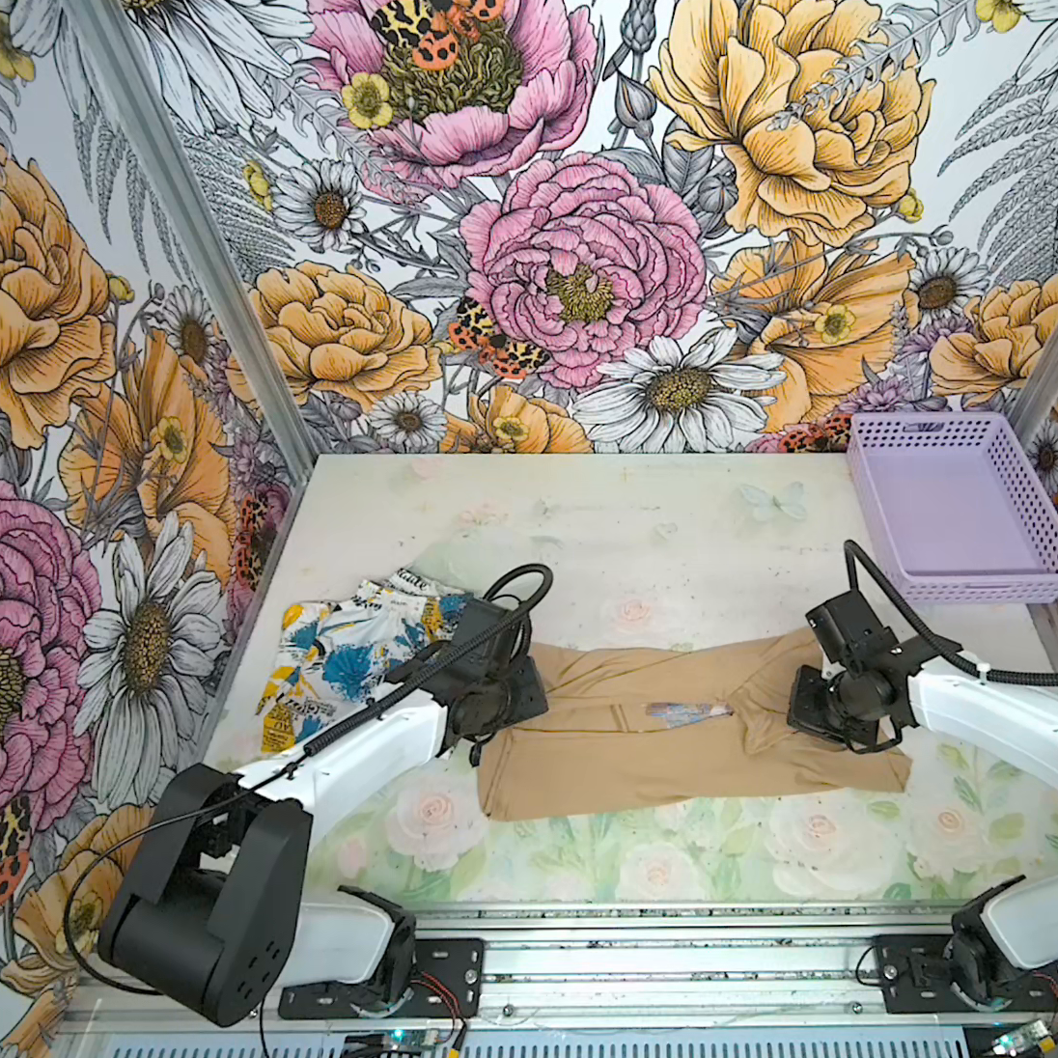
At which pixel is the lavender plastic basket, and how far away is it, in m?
(933, 489), 1.213 m
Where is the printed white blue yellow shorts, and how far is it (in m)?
(334, 660), 0.960 m
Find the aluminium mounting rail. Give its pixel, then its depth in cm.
(449, 967), 75.5 cm
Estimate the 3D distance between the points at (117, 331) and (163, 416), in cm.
11.5
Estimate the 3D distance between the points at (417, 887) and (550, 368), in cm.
73.0
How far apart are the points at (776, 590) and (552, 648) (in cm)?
33.8
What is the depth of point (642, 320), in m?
1.07
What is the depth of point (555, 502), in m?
1.18
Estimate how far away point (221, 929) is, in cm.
42.3
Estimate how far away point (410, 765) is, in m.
0.60
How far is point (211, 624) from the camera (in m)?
1.01
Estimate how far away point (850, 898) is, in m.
0.81
